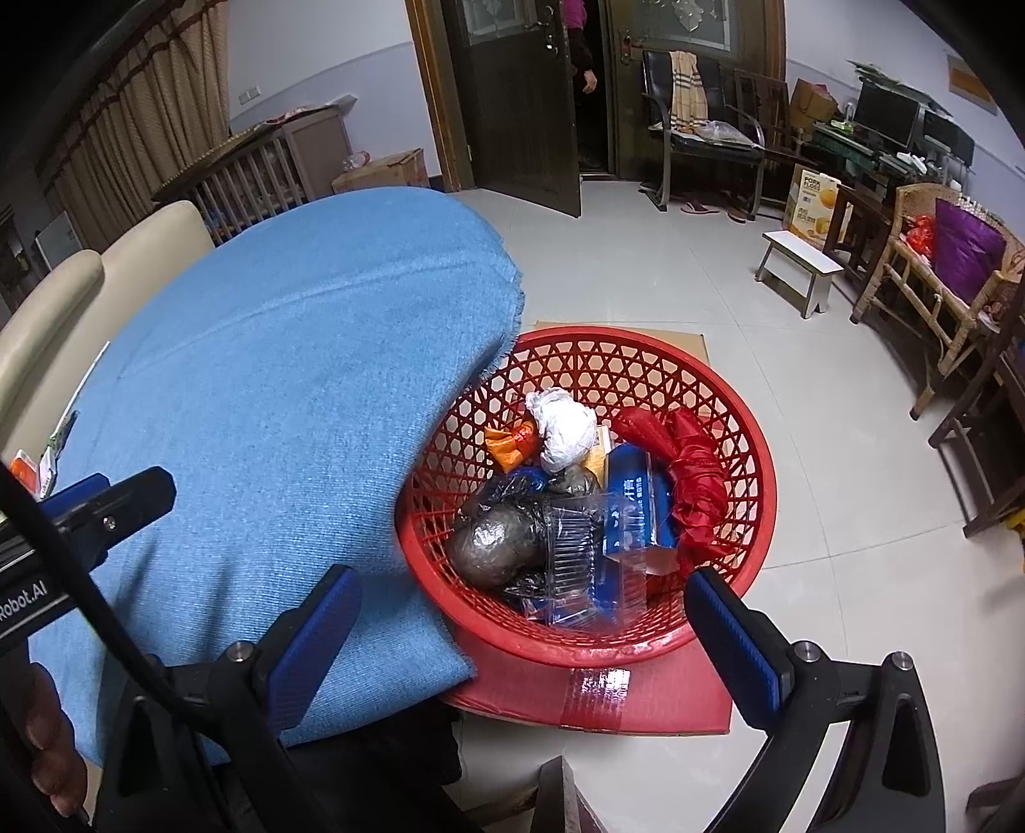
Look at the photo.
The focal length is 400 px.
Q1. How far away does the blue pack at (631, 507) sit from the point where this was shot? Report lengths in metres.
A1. approximately 0.261 metres

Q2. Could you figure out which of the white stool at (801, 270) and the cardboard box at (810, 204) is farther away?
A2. the cardboard box

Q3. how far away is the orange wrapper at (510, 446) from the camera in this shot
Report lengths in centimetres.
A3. approximately 31.2 centimetres

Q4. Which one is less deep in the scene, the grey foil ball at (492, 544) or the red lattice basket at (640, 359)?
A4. the grey foil ball

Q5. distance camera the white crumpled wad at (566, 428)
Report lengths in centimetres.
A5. approximately 29.0 centimetres

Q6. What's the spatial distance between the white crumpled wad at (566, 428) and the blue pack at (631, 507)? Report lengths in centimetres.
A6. approximately 7.5 centimetres

